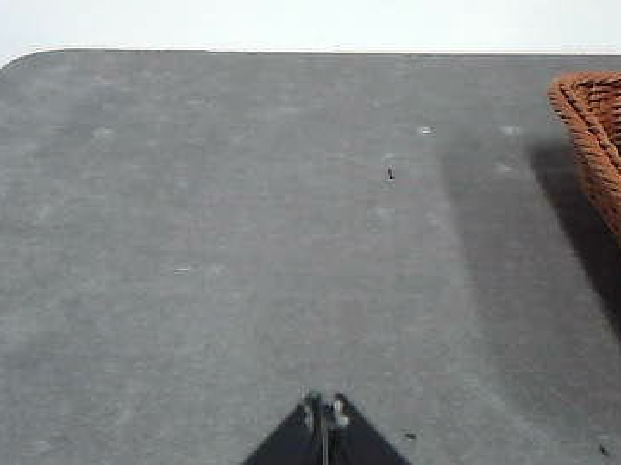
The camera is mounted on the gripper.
Need to know the nearer one: point [131, 278] or point [221, 212]. Tell me briefly.
It looks like point [131, 278] is nearer.
how far away is point [197, 28] from the camera in this shot
Tell me briefly.
About 72.9cm.
Depth to point [263, 90], please. Tell me briefly.
Roughly 65.0cm from the viewpoint.
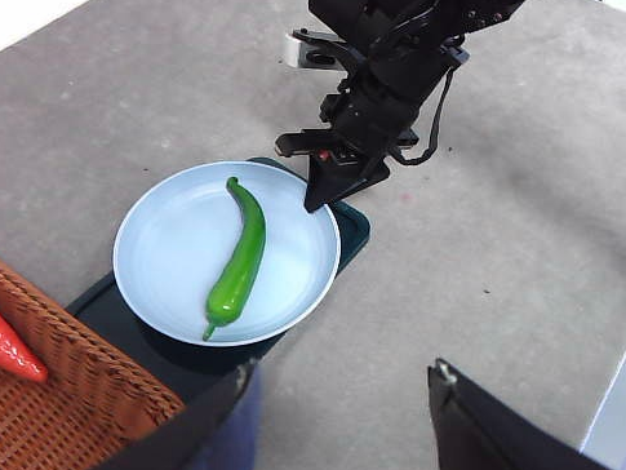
Need to know the nearer one: point [505, 351] or point [426, 43]. Tell me briefly.
It looks like point [426, 43] is nearer.
how far away is point [258, 328] from the camera in this shot
Tell me briefly.
About 50.4cm.
Depth to point [302, 196], please. Tell me briefly.
Roughly 58.6cm from the viewpoint.
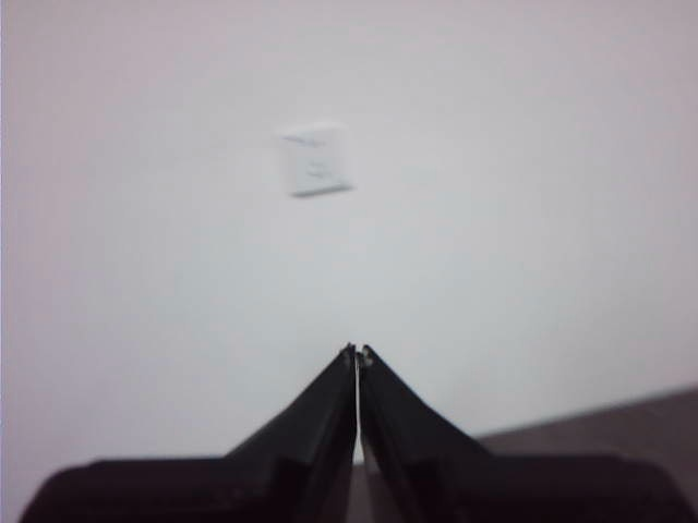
how far away is point [191, 364] from the camera in this shot
Tell me briefly.
About 75.3cm.
Depth to point [273, 63], please. Tell me briefly.
Roughly 72.9cm from the viewpoint.
